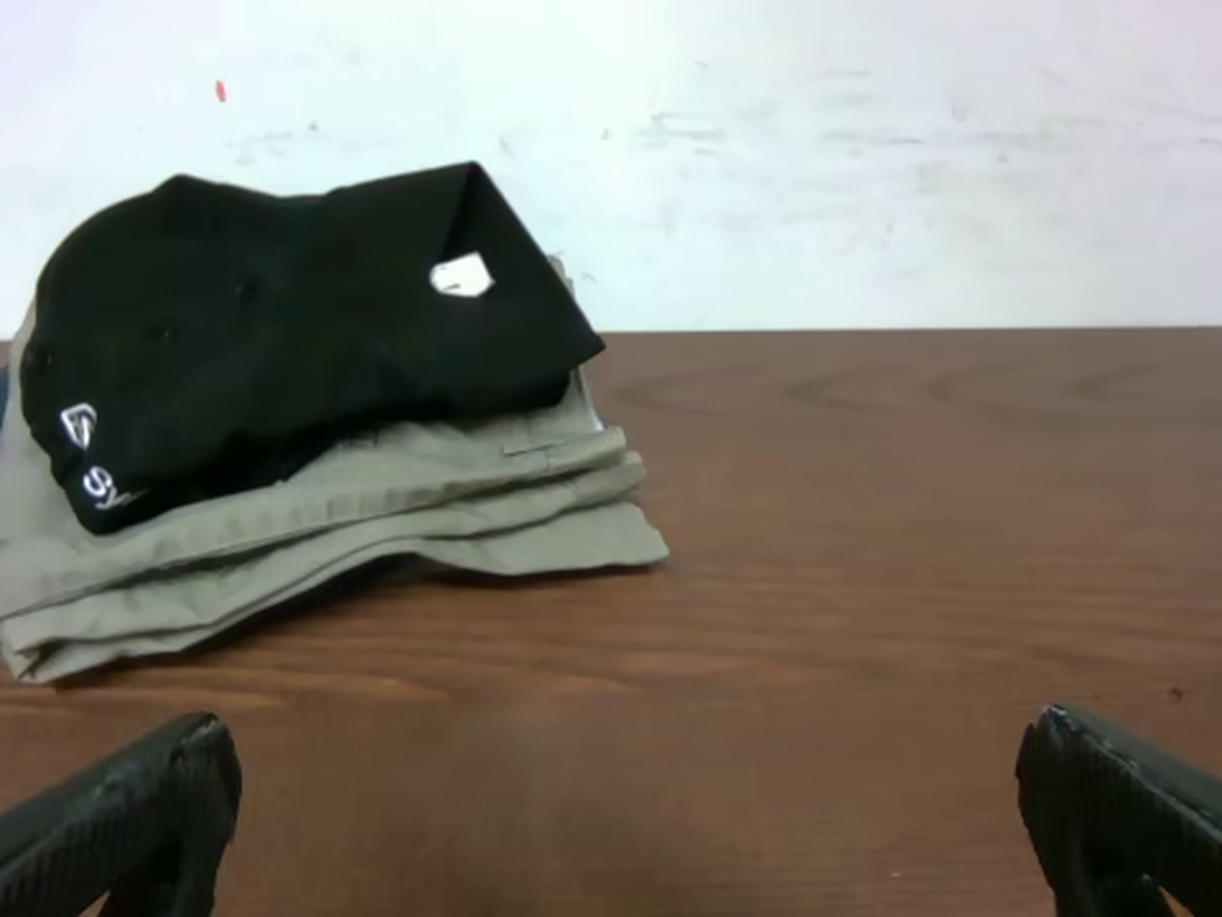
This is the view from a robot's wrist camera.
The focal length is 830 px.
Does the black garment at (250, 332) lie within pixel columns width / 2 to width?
no
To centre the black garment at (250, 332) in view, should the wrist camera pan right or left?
left
